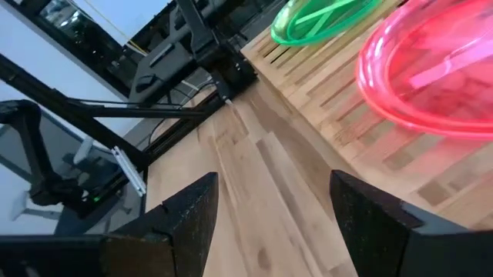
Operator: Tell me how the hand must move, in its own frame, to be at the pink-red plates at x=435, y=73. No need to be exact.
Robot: To get to the pink-red plates at x=435, y=73: 11 cm right, 4 cm up and 7 cm forward.
